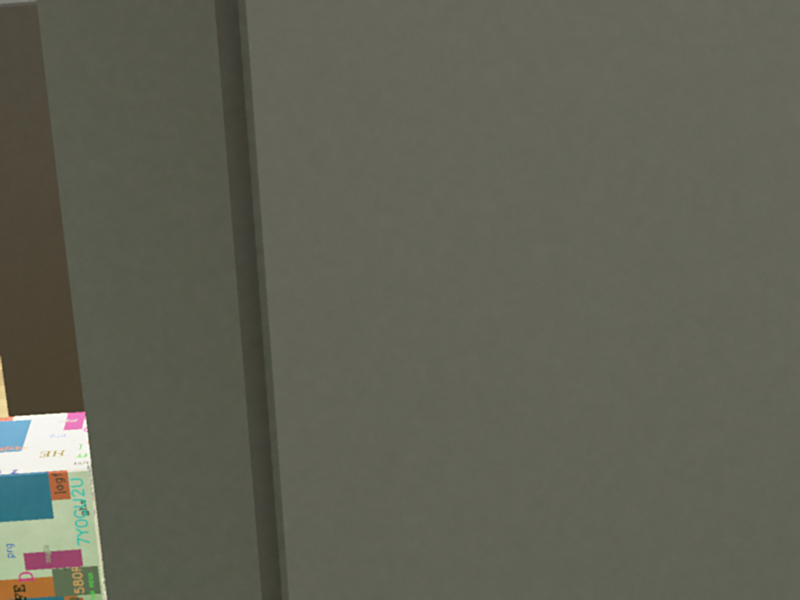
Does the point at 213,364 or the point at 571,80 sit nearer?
the point at 571,80

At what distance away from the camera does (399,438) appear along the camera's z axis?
272mm

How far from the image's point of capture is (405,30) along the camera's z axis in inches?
9.82

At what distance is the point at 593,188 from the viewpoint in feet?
0.883

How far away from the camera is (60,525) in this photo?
75.9 cm

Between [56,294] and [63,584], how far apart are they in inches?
71.69

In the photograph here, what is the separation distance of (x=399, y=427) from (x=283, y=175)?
48mm

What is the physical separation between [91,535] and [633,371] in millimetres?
521

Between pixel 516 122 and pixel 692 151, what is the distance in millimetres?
33

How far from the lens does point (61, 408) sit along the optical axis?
2.611 metres

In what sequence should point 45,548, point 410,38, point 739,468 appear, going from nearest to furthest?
point 410,38 < point 739,468 < point 45,548

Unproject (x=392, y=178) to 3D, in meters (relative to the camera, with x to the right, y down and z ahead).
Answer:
(-0.001, -0.019, 0.257)

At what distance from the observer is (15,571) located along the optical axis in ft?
2.512

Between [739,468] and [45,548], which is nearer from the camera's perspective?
[739,468]

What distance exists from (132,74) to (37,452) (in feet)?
1.557

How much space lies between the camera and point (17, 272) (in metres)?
2.522

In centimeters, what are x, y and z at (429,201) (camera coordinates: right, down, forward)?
(0.5, -1.5, 26.0)

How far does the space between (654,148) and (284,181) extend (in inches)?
2.47

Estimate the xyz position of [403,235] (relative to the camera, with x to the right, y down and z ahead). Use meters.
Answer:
(0.001, -0.010, 0.260)

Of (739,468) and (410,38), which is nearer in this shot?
(410,38)

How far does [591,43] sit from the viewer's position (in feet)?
0.855

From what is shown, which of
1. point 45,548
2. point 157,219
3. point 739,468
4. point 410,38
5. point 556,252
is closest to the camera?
point 410,38

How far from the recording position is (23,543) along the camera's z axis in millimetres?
761
